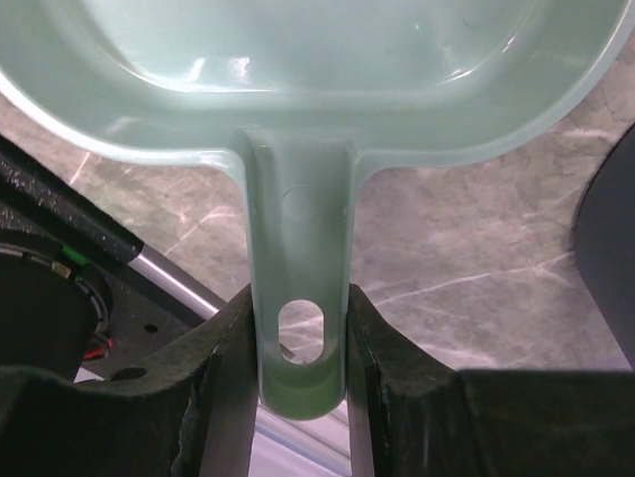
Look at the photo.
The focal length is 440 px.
**Question:** So which is further, the point at (161, 63) or the point at (194, 397)?
**Answer:** The point at (161, 63)

**Question:** What's the distance to the point at (620, 147) from the camera position? Roughly is fine.
**Answer:** 6 in

**Question:** Which of these two is further from the camera: the point at (264, 357), the point at (538, 208)?
**Answer:** The point at (538, 208)

**Question:** Tell me the distance from the viewpoint to the point at (79, 299). Roughly is fine.
**Answer:** 7 in

